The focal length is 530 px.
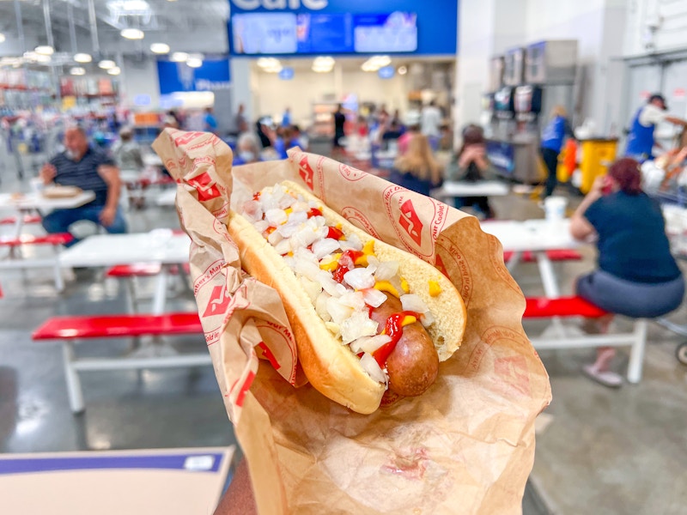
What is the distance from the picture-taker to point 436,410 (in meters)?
1.35

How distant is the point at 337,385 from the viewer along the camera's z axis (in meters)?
1.36

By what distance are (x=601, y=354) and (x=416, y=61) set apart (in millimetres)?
18281

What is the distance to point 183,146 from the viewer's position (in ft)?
6.11

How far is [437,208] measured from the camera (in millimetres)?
1319

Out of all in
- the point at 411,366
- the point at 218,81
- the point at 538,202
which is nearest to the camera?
the point at 411,366

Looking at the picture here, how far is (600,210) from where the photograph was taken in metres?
3.41

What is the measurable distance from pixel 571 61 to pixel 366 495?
11009mm

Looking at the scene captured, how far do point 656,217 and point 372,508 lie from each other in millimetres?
3001

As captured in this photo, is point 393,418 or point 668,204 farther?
point 668,204

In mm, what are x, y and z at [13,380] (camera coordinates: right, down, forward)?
(-2521, 941, 4074)

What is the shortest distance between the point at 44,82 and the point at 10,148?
2.30 m

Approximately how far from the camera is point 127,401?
12.2 feet

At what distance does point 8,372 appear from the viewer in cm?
420

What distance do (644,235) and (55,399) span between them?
4110 mm

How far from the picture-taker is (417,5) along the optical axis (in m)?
11.7

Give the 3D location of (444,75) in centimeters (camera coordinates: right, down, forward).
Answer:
(352, -636, 1859)

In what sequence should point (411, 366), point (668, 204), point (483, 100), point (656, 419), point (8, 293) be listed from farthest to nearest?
point (483, 100), point (8, 293), point (668, 204), point (656, 419), point (411, 366)

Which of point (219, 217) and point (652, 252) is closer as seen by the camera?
point (219, 217)

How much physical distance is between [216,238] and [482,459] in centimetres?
89

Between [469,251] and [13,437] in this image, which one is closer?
[469,251]

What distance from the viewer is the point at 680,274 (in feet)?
11.5

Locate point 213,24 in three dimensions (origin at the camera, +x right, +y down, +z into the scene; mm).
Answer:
(-5566, -9974, 22828)
